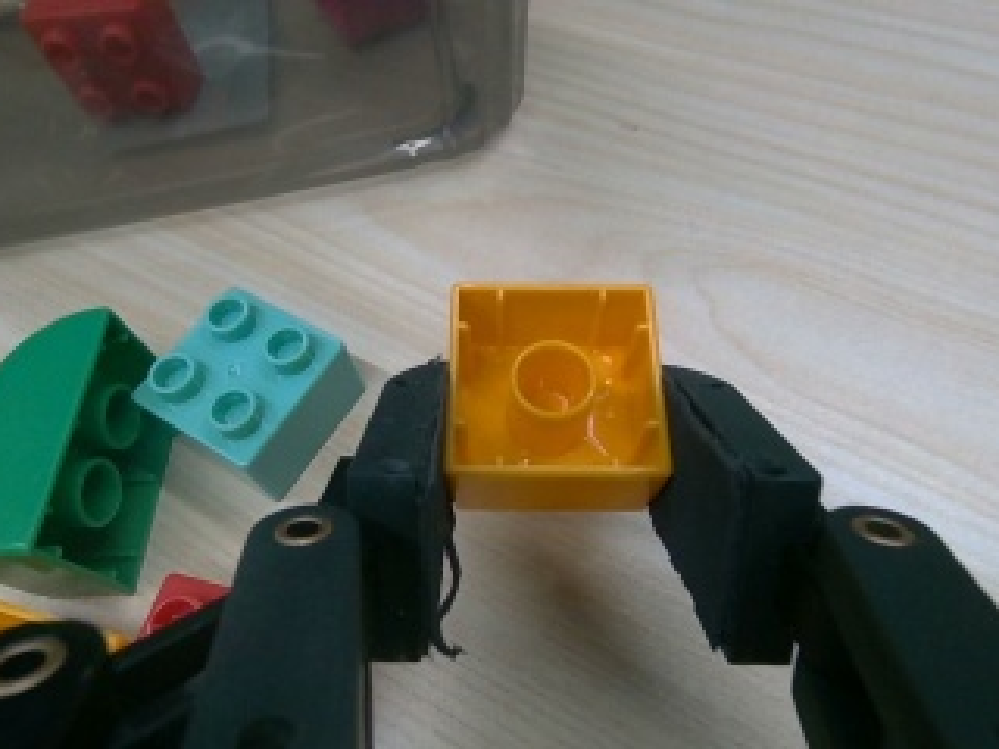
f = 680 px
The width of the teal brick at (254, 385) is 3 cm.
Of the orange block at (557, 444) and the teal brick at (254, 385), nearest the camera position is the orange block.
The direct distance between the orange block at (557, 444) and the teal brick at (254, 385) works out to 7 cm.
